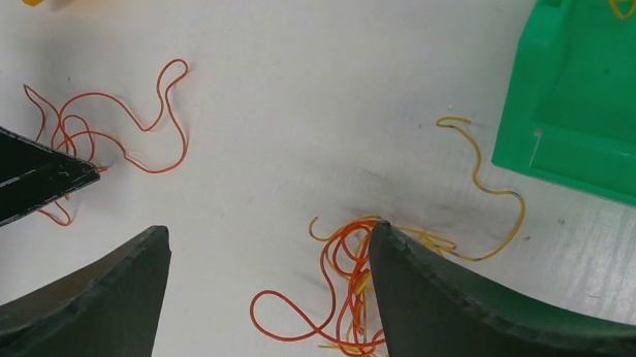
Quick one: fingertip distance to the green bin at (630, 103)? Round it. 18 centimeters
